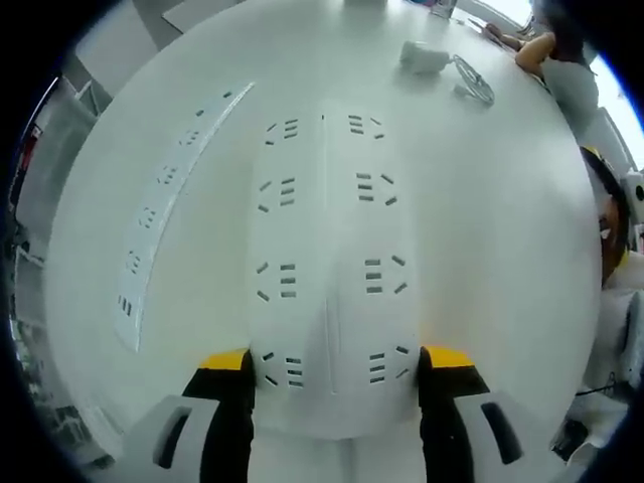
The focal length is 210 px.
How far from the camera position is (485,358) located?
14.1cm

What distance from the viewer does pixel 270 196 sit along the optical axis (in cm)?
11.4

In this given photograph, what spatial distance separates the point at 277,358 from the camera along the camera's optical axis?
9.6 cm

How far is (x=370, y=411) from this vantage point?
90mm

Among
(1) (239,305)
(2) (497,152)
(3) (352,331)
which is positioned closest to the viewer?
(3) (352,331)

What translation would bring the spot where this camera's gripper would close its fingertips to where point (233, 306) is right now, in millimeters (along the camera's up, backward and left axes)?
(11, -21, 70)

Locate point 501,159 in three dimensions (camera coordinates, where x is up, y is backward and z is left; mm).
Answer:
(110, -171, -200)

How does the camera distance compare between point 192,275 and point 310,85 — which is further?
point 310,85

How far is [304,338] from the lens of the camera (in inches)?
3.79

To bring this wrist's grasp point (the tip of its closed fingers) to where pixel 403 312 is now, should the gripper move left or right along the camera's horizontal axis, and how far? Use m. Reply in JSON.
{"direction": "right", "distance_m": 0.039}

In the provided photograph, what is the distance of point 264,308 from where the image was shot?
4.06 inches

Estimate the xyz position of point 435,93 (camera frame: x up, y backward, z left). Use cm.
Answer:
(19.8, -18.4, -12.9)

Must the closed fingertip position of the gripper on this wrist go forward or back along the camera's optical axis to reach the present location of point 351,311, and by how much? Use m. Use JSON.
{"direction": "back", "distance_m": 0.026}

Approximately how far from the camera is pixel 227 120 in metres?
0.172

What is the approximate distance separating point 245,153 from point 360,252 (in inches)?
5.53

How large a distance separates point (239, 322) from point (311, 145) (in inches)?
5.17

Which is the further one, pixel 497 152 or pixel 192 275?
pixel 497 152

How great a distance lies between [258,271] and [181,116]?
245 mm

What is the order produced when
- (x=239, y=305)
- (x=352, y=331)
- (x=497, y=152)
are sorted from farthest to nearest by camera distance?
(x=497, y=152), (x=239, y=305), (x=352, y=331)

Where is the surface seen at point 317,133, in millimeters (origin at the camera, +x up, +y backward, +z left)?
(74, -117, 8)

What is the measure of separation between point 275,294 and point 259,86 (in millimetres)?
235

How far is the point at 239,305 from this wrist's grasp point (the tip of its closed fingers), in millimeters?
69

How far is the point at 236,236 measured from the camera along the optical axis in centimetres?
15.3

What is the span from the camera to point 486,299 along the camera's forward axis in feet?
0.489

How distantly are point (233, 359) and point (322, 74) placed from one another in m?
0.279

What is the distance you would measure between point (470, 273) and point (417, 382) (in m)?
0.107

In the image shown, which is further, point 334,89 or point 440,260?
point 334,89
